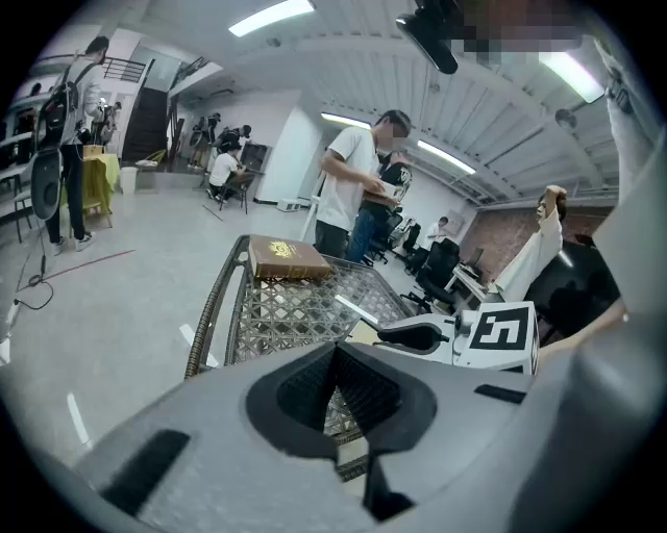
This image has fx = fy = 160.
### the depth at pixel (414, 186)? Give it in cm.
Somewhere near 392.7 centimeters.

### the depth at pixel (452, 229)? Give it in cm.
Somewhere near 391.3 centimeters.

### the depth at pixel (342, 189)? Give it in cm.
Somewhere near 86.4 centimeters.

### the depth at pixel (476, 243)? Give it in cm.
Somewhere near 305.8 centimeters.

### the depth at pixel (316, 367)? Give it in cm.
Somewhere near 8.2 centimeters.

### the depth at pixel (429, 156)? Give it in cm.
Somewhere near 304.3 centimeters.

